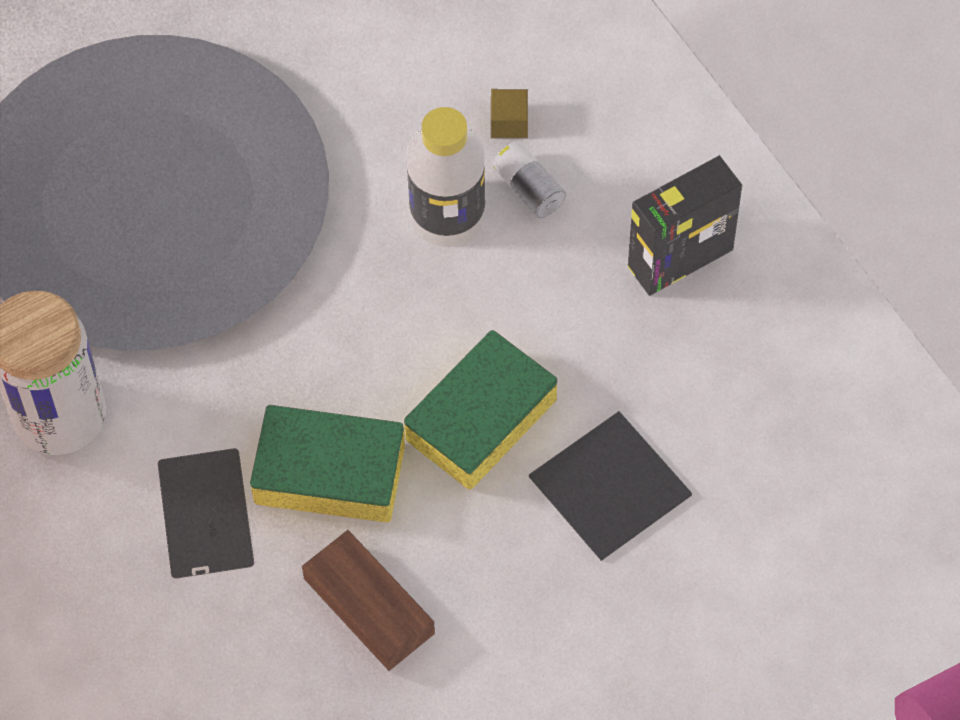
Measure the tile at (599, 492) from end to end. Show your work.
Actual size ≈ 7.6 cm
Endpoints: (564, 518), (655, 452)
Size in the image = √((655 − 564)² + (518 − 452)²) = 112 px
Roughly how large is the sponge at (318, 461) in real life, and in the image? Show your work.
Actual size ≈ 9.4 cm
Endpoints: (256, 453), (399, 473)
Size in the image = √((399 − 256)² + (473 − 453)²) = 144 px
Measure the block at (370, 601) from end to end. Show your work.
Actual size ≈ 8.8 cm
Endpoints: (322, 549), (414, 649)
Size in the image = √((414 − 322)² + (649 − 549)²) = 136 px
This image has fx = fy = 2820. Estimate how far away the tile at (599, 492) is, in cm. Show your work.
Distance from the camera = focal length × actual size / size in the image = 2820 × 7.6 / 112 = 191.4 cm
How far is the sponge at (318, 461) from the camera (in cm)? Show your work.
Distance from the camera = focal length × actual size / size in the image = 2820 × 9.4 / 144 = 184.1 cm
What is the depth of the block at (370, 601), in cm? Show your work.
Distance from the camera = focal length × actual size / size in the image = 2820 × 8.8 / 136 = 182.5 cm
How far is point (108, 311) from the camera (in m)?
1.891
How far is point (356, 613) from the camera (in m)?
1.775
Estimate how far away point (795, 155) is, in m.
2.780
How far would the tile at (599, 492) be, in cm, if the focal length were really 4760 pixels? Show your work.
Distance from the camera = focal length × actual size / size in the image = 4760 × 7.6 / 112 = 323.0 cm
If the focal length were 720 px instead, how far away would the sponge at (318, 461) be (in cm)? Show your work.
Distance from the camera = focal length × actual size / size in the image = 720 × 9.4 / 144 = 47.0 cm
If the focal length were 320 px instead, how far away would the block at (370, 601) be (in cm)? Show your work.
Distance from the camera = focal length × actual size / size in the image = 320 × 8.8 / 136 = 20.7 cm
